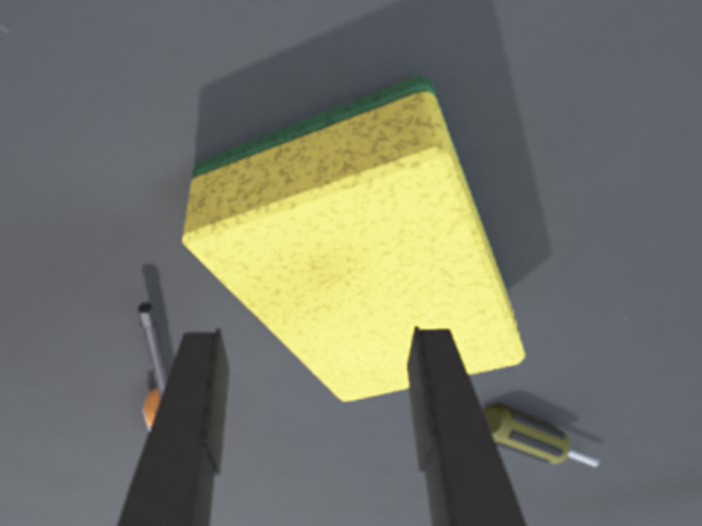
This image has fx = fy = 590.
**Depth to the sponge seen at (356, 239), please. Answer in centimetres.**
16.1 centimetres

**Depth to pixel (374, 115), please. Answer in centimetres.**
15.5 centimetres

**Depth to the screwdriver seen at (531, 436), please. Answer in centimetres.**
32.2 centimetres

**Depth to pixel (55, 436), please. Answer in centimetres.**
33.0 centimetres

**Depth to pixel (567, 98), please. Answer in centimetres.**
16.8 centimetres

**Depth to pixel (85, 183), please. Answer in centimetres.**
18.0 centimetres

